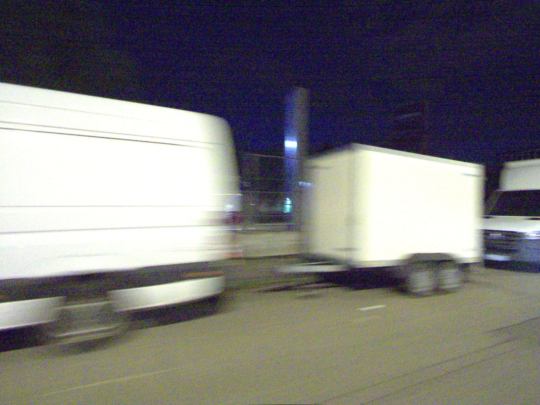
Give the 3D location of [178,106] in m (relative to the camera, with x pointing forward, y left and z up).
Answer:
(3.98, 1.07, 1.09)

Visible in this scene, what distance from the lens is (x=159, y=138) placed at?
12.8ft

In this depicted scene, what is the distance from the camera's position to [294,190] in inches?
455

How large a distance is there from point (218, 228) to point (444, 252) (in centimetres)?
431

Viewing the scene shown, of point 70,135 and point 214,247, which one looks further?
point 214,247

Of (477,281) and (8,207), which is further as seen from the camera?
(477,281)

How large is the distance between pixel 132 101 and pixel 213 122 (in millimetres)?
917

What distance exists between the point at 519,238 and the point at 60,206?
9.13 meters

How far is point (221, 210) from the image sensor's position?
164 inches

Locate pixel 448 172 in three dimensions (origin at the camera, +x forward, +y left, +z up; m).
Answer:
(6.19, -3.42, 0.54)

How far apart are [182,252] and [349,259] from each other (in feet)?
8.95

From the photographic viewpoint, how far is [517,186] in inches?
350

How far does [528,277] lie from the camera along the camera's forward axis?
23.8 feet

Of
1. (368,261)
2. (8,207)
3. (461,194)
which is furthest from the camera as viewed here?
(461,194)

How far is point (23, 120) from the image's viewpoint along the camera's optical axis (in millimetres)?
3339

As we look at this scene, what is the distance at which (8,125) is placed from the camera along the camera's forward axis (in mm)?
3264

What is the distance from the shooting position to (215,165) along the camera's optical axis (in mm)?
4180

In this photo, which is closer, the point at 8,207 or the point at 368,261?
the point at 8,207

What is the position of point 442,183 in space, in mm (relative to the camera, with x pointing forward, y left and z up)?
(6096, -3261, 340)

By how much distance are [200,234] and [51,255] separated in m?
1.45

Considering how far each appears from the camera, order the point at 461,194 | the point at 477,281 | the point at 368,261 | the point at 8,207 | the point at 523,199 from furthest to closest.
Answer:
1. the point at 523,199
2. the point at 477,281
3. the point at 461,194
4. the point at 368,261
5. the point at 8,207

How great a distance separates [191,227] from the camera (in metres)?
3.94

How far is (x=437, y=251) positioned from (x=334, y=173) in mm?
2385
